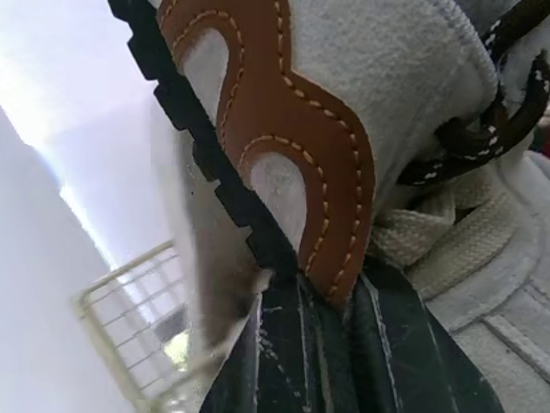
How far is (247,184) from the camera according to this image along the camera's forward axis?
0.090 m

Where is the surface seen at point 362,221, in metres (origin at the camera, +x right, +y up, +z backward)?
(0.013, -0.002, -0.077)

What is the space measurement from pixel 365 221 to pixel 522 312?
44mm

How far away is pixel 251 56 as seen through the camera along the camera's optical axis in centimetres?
8.2

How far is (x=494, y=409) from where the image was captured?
62 millimetres

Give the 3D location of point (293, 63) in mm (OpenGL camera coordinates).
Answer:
(3, 20, -77)

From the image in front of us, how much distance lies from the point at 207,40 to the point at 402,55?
0.112 ft

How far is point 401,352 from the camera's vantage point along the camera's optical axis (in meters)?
0.066

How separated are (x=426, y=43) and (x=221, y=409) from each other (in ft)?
0.181

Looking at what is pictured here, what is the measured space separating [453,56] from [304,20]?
0.021 metres

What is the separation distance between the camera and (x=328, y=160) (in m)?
0.076

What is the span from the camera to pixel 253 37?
0.266 feet

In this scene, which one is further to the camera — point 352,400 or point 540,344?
point 540,344

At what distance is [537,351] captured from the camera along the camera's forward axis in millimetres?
94

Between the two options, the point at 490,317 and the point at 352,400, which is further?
the point at 490,317

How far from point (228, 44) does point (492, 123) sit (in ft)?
0.145

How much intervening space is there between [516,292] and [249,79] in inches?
2.53

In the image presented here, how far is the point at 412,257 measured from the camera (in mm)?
91

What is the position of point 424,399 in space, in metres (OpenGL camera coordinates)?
(0.018, -0.023, -0.061)

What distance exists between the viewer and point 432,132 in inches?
3.43
